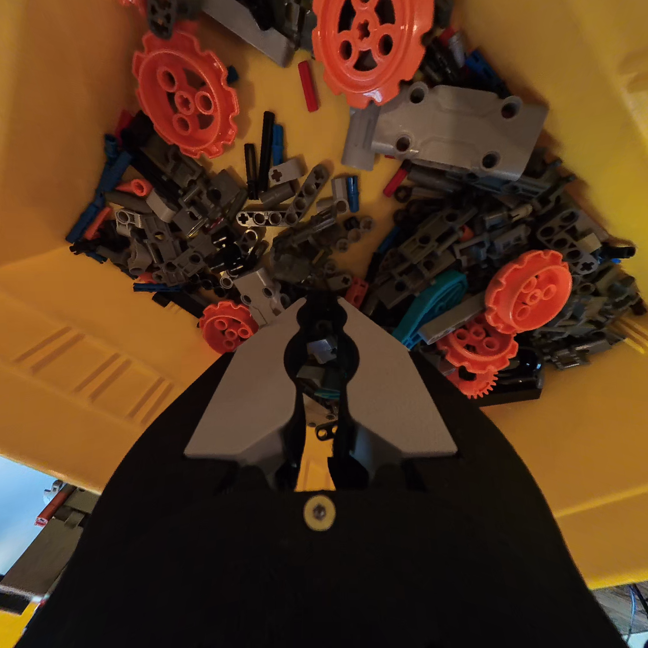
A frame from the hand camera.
(1) How much distance separates the camera from the light grey block near 261,289? Roughly is fine. Tell me briefly.
Solution: 6 inches or so.
(2) What's the range from the camera to the spot at 189,181? Roughly is fine. Tell me briefly.
Solution: Looks like 5 inches.
(3) Compare the depth of the spot at 403,490 and the yellow plastic bin near 87,368; which is closer to the camera? Tell me briefly.
Solution: Closer: the spot at 403,490
(4) Is distance camera to the spot at 515,207 smaller than 1.9 inches? (yes/no)
Solution: No
(5) How far do you reckon the yellow plastic bin near 87,368 is from the light grey block near 261,289? Roughly is fine. Tell me briefly.
Solution: Close to 3 inches.
(6) Between the spot at 438,281 and the small orange gear near 227,326, which is nearer the lens? Tell me briefly.
Solution: The spot at 438,281 is closest.
(7) At what distance from the camera does the spot at 190,136 appear? Roughly is fine. Tell me briefly.
Solution: 5 inches.
(8) Please report the distance between the lens and the grey motor-like housing near 452,129. Roughly is fine. Tell me briefly.
Solution: The depth is 4 inches.
